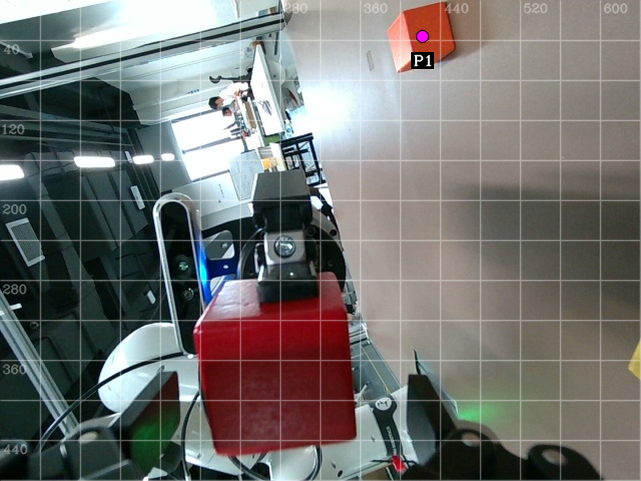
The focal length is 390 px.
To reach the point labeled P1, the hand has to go right.
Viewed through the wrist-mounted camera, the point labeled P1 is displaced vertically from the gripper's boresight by 24.2cm up.
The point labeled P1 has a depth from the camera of 39.5cm.
